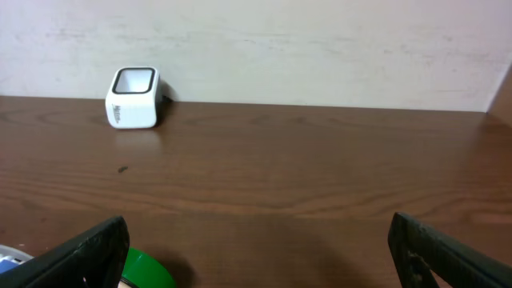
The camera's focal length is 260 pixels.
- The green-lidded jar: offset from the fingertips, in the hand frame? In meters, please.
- left 0.080 metres / down 0.095 metres / forward 0.061 metres
